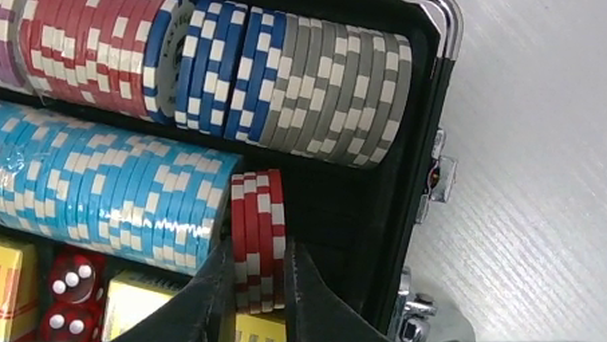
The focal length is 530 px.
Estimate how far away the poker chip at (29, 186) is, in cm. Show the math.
Real span ~ 3.7 cm
Edges: (19, 228), (47, 112)
Apparent span = sqrt((47 - 19)**2 + (228 - 112)**2) = 119 px
Depth = focal length * real span / apparent span = 530 * 3.7 / 119 = 16.5 cm
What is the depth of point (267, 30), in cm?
14.2
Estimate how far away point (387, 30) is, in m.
0.148
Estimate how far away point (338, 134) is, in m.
0.142
